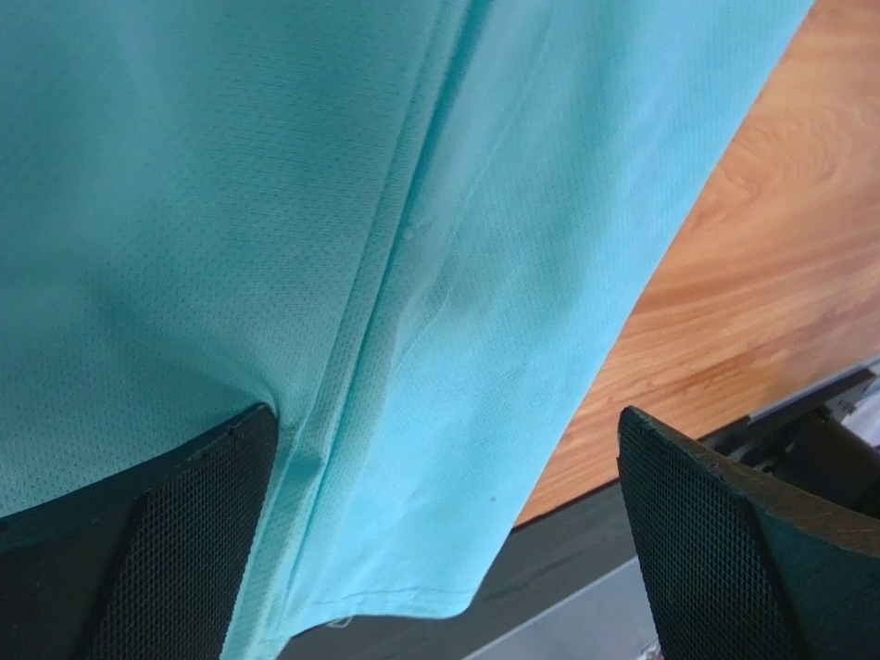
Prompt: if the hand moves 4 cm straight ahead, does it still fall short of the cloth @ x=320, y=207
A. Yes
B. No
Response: B

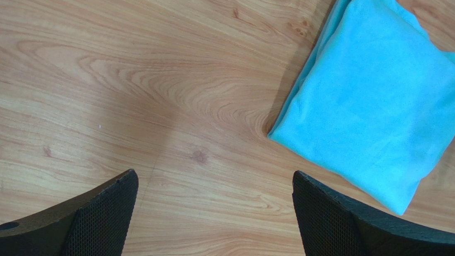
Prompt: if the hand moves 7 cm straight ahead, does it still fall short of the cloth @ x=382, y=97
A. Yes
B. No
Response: A

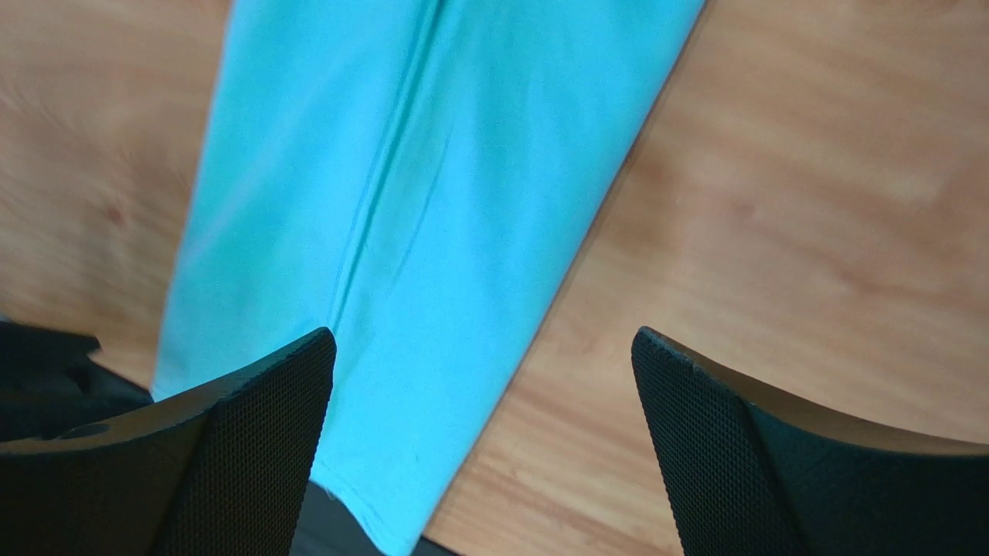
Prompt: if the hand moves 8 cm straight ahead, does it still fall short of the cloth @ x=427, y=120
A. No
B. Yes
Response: B

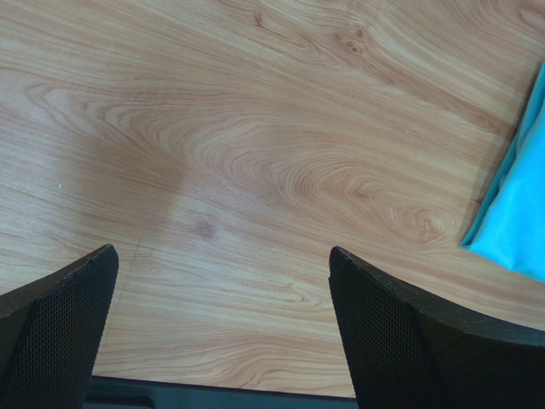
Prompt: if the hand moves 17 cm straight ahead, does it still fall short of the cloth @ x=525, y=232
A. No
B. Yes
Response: A

